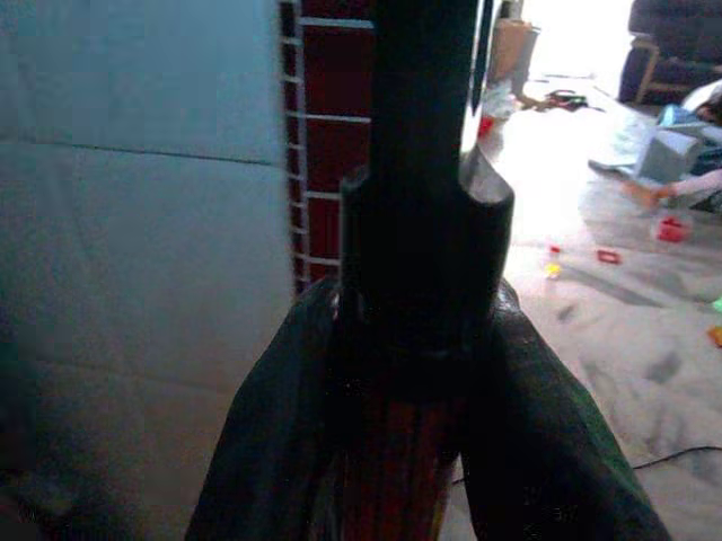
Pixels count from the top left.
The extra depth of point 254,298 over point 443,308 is 298 millimetres.
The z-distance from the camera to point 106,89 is 289 millimetres.
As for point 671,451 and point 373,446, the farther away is point 671,451.
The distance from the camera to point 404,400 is 68 millimetres.
